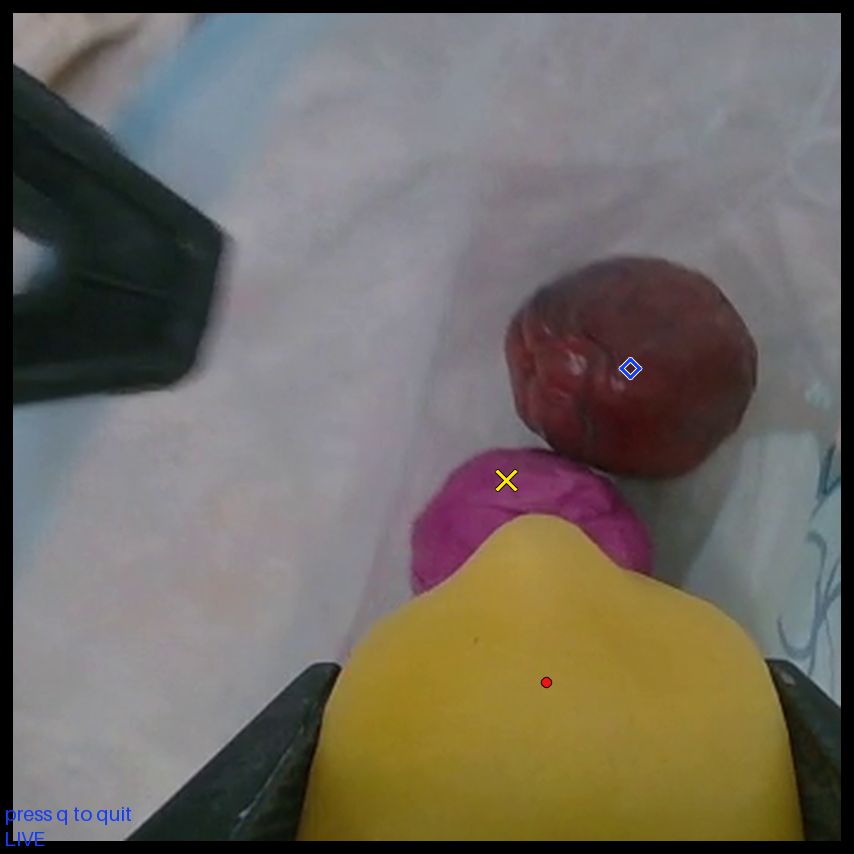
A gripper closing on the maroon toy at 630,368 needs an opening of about 8 centimetres.
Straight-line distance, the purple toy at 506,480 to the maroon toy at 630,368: 5 centimetres.
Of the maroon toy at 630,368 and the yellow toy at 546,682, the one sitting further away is the maroon toy.
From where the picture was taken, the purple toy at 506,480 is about 29 centimetres away.
